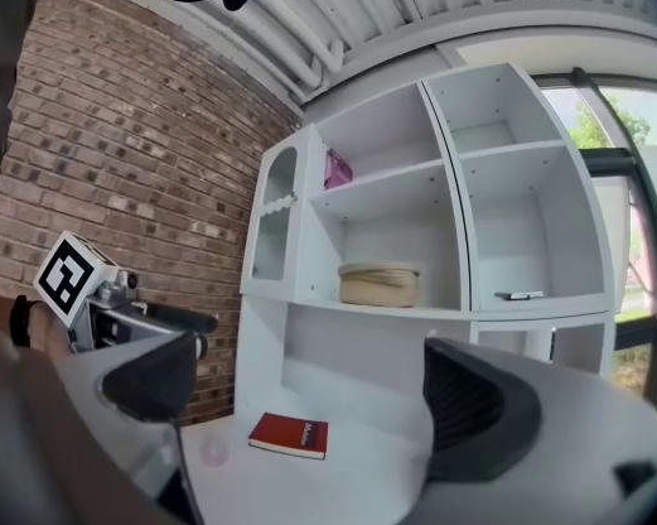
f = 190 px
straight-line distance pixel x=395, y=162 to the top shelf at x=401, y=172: 34 cm.
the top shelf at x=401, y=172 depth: 41 cm.
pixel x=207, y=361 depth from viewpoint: 66 cm.
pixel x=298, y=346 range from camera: 90 cm.
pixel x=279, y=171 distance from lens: 72 cm.
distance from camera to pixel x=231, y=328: 77 cm.
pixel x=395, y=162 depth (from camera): 68 cm.
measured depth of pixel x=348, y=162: 79 cm.
